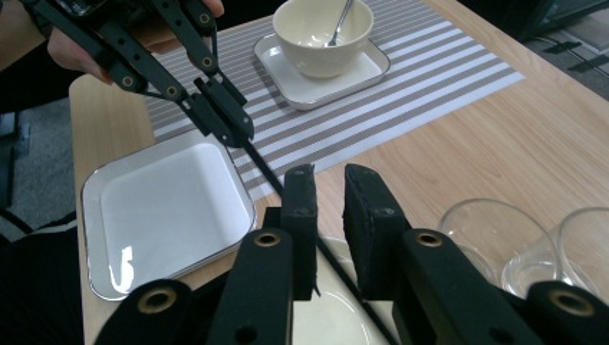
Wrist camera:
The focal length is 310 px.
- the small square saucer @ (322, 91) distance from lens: 39.9 cm
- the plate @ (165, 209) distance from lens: 31.7 cm
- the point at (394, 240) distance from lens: 7.5 cm
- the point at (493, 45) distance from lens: 43.7 cm
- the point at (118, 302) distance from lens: 27.3 cm
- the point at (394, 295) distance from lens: 7.9 cm
